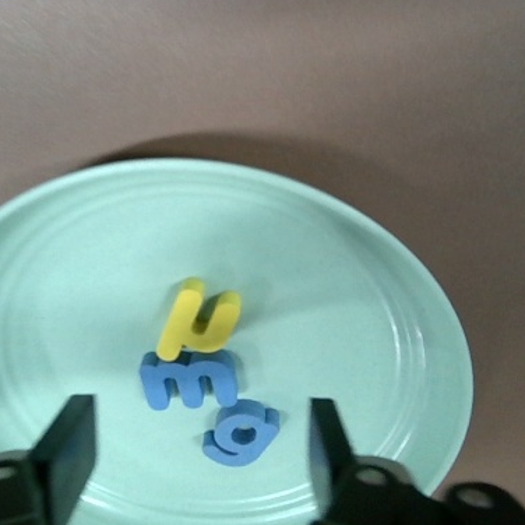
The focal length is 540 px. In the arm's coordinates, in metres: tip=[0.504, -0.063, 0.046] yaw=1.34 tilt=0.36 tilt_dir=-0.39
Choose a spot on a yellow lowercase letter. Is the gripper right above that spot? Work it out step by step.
Yellow lowercase letter: pixel (197, 319)
Spot straight below the gripper: (214, 351)
Error right in the image ~ -0.006 m
Error up in the image ~ 0.010 m
Image right, in the arm's axes = (cos(yaw), sin(yaw)) = (cos(1.34), sin(1.34)) = (0.229, 0.973)
Image up, in the arm's axes = (-sin(yaw), cos(yaw)) = (-0.973, 0.229)
Move = error right * image right + error up * image up = -0.006 * (0.229, 0.973) + 0.010 * (-0.973, 0.229) = (-0.011, -0.004) m
New position = tip + move = (0.504, -0.063) + (-0.011, -0.004) = (0.493, -0.067) m
Distance to move = sqrt((-0.011)**2 + (-0.004)**2) = 0.012 m
Lined up (within 0.02 m)? 0.012 < 0.02, so yes
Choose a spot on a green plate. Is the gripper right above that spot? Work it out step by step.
Green plate: pixel (23, 298)
Spot straight below the gripper: (214, 351)
Error right in the image ~ -0.072 m
Error up in the image ~ 0.018 m
Image right, in the arm's axes = (cos(yaw), sin(yaw)) = (cos(1.34), sin(1.34)) = (0.229, 0.973)
Image up, in the arm's axes = (-sin(yaw), cos(yaw)) = (-0.973, 0.229)
Move = error right * image right + error up * image up = -0.072 * (0.229, 0.973) + 0.018 * (-0.973, 0.229) = (-0.034, -0.066) m
New position = tip + move = (0.504, -0.063) + (-0.034, -0.066) = (0.470, -0.129) m
Distance to move = sqrt((-0.034)**2 + (-0.066)**2) = 0.074 m
Lined up (within 0.02 m)? 0.074 >= 0.02, so no
